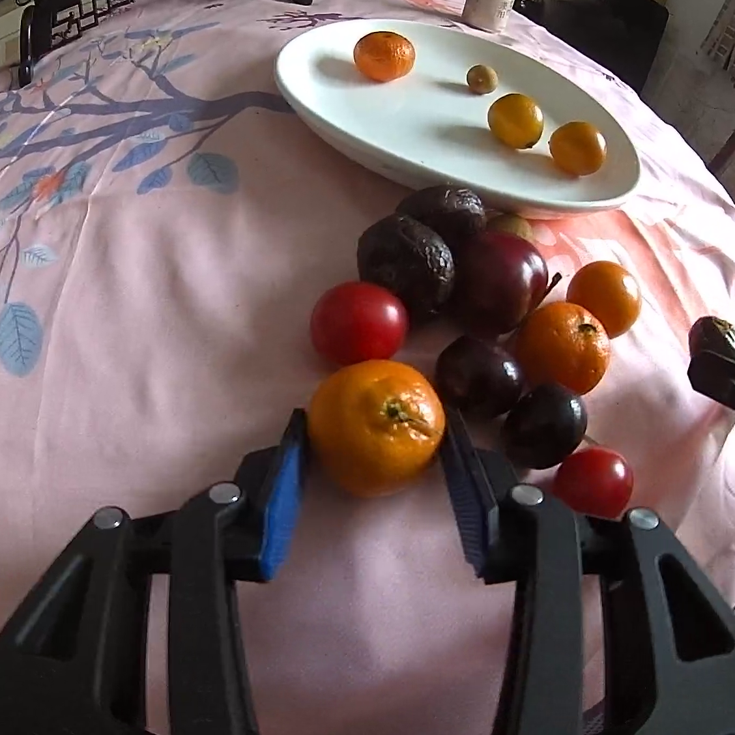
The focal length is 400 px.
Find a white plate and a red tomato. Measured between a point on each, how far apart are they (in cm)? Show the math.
White plate: at (419, 130), depth ≈ 22.5 cm
Red tomato: at (358, 322), depth ≈ 12.4 cm
Offset across the image ≈ 12.0 cm
Depth offset = 22.5 - 12.4 = 10.1 cm
Straight-line distance = √(offset across the image² + depth offset²) = √(12.0² + 10.1²) = 15.7 cm
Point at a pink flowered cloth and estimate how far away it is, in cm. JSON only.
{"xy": [86, 292], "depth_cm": 13.9}
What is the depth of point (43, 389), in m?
0.113
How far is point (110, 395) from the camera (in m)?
0.119
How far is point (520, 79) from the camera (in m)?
0.292
